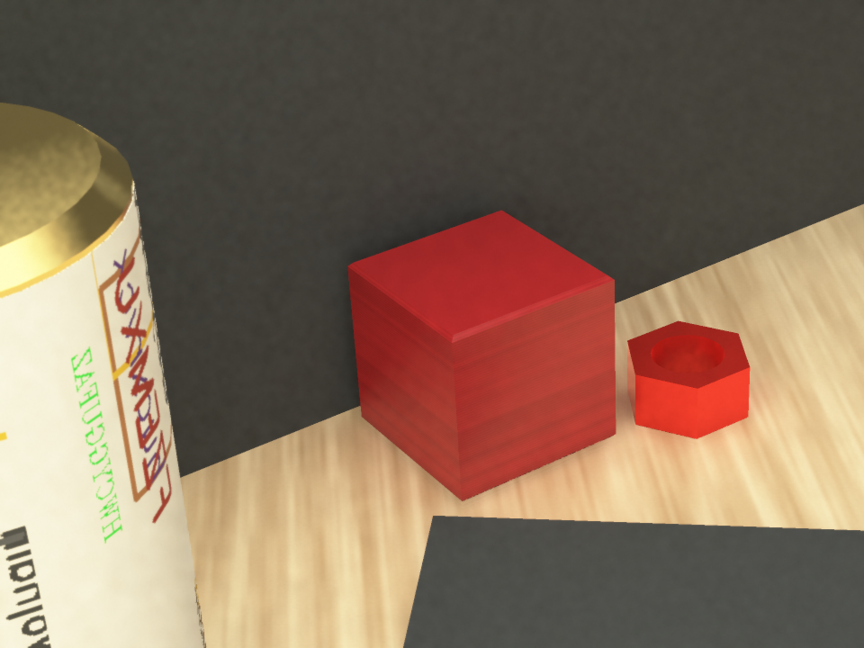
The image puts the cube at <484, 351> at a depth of 38.1 cm.
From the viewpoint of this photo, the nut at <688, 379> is 40.8 cm away.
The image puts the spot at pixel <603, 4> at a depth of 42.4 cm.
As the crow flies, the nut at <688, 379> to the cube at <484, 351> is 5.4 cm.
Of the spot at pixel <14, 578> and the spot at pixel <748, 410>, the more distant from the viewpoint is the spot at pixel <748, 410>.
